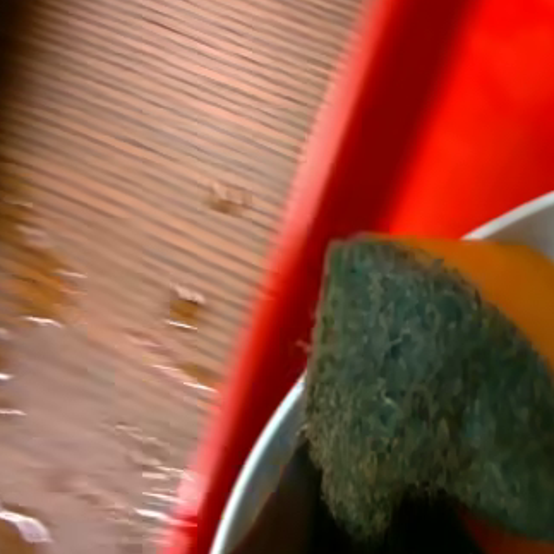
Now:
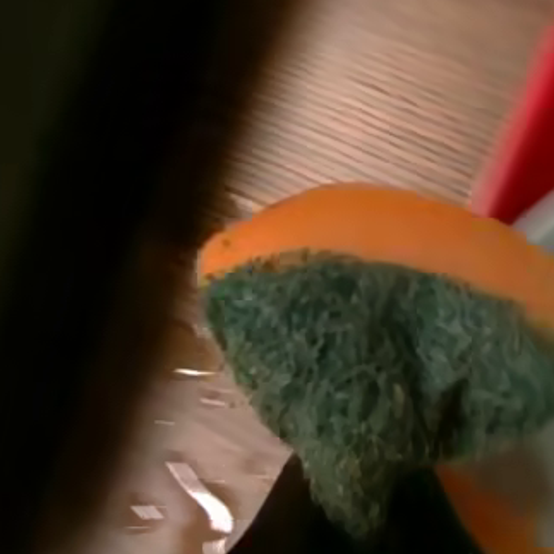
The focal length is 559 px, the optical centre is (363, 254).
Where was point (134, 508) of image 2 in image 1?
out of view
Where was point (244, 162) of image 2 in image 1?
[17, 123]
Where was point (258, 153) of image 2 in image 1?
[33, 112]
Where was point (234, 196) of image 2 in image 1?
[7, 166]
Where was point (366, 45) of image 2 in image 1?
out of view
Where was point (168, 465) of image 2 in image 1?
out of view
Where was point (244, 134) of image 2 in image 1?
[14, 89]
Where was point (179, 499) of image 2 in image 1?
out of view
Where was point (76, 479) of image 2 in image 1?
out of view
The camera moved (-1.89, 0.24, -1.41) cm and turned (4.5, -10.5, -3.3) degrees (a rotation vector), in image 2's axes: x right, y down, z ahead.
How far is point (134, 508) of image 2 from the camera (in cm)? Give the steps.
Match in image 1: out of view, so can't triangulate
Estimated depth ≈ 15.3 cm
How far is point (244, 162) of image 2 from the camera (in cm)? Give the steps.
Match in image 1: (17, 123)
Lens distortion: small
Corrected for the turn = (17, 123) rotated by (-4.5, 10.5, 3.3) degrees = (155, 163)
Disparity in x = 155 − 244 = -89 px
Pixels from centre = 155 − 363 = -208 px
Depth = (focal length × move right − pixels from centre × move ahead) ÷ disparity = (559 × (-1.89) − (-208) × (-1.41)) ÷ (-89) = (-1056.51 − 293.28) ÷ (-89) = -1349.79 ÷ (-89) = 15.2 cm
